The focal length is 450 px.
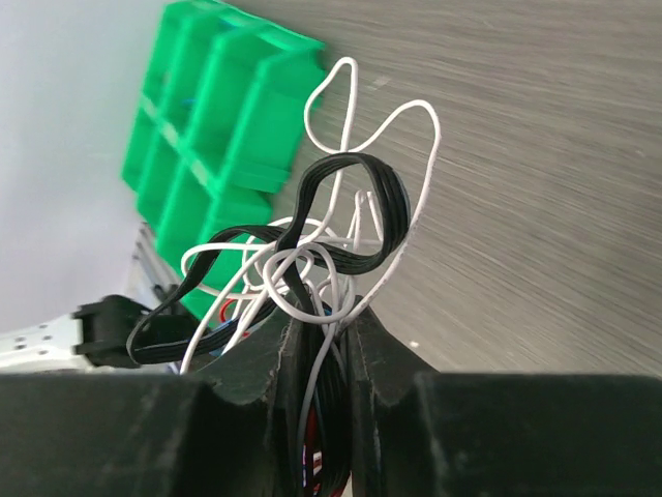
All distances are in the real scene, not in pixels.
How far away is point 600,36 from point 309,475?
12.06 inches

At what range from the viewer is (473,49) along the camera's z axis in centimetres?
34.4

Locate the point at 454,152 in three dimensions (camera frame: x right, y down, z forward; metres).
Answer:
(0.097, -0.075, 0.350)

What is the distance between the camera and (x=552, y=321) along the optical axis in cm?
28.2

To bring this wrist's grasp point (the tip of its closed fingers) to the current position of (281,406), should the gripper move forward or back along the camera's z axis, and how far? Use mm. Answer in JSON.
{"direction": "back", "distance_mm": 76}

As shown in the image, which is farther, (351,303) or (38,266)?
(38,266)

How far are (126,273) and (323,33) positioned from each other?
65.5cm

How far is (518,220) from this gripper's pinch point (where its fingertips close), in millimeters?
206

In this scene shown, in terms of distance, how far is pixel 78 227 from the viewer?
2.694 ft

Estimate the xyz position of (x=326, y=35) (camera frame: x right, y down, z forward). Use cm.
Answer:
(-0.5, -23.2, 48.8)

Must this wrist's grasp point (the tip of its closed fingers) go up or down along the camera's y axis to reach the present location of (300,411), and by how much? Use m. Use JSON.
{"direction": "down", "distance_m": 0.021}

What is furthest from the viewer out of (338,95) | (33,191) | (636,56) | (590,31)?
(33,191)

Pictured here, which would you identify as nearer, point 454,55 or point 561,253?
point 561,253

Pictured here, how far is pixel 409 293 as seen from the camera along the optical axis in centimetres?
37.1

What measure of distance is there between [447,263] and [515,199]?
7.0 cm

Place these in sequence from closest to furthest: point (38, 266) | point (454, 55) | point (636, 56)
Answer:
point (636, 56), point (454, 55), point (38, 266)

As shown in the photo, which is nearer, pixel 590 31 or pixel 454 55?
pixel 590 31

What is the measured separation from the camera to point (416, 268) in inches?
14.49

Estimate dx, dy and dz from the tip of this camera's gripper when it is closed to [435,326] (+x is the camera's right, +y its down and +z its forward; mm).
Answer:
(83, 44, 198)

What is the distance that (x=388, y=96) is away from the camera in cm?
40.9

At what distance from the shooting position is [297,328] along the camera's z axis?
108 millimetres

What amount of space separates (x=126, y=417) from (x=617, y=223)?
11.52 inches

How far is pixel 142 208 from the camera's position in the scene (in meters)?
0.69

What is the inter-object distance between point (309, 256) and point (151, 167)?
608mm

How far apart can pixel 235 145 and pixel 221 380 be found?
0.41m

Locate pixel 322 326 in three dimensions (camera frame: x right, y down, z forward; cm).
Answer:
(-0.2, 2.0, 11.5)

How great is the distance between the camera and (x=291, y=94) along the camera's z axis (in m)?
0.46
